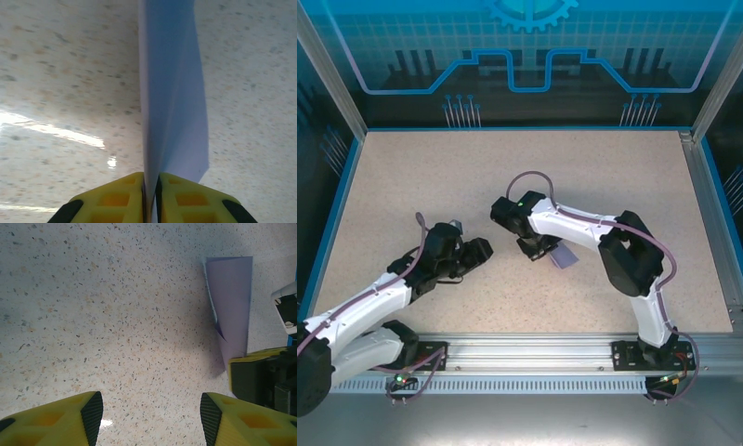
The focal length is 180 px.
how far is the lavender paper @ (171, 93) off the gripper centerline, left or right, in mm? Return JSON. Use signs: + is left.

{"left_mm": -15}

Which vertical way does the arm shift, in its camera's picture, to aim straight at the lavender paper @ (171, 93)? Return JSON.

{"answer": "up"}

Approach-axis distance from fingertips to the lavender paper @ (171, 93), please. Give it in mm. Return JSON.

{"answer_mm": 58}

